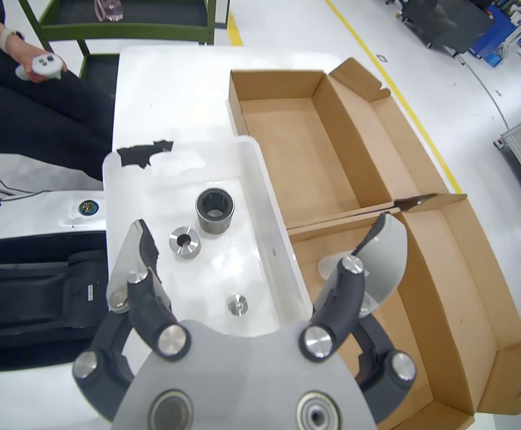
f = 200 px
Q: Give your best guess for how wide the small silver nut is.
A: approx. 0.025 metres
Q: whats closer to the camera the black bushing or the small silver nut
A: the small silver nut
